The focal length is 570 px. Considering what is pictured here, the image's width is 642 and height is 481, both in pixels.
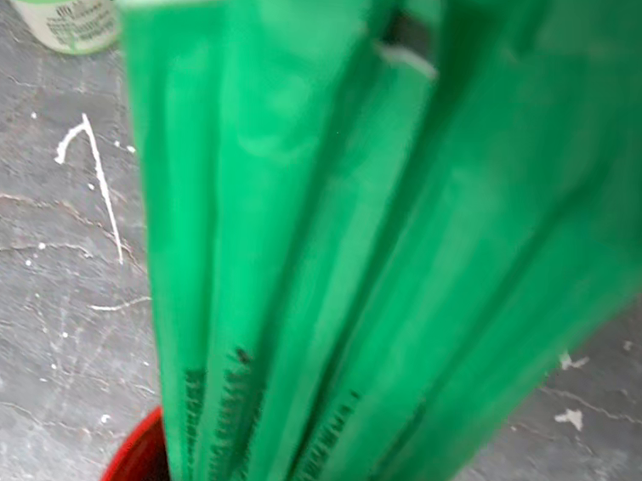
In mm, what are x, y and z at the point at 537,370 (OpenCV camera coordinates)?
(30, 18, 86)

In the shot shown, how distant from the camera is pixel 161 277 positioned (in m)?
0.088

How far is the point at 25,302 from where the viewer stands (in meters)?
0.248

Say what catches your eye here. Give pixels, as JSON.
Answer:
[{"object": "straws", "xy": [329, 229]}]

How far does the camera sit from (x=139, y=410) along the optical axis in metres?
0.241

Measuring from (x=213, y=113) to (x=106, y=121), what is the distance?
22.6 cm

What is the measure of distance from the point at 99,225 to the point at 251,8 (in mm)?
224

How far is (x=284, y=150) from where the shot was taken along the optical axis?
0.210ft

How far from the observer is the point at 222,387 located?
98mm

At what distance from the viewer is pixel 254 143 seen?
0.064 meters

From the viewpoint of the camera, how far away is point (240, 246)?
0.075 meters

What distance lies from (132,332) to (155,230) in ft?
0.602

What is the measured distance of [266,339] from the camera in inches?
3.51

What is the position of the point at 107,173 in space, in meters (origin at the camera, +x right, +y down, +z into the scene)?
(-0.101, -0.029, 0.264)
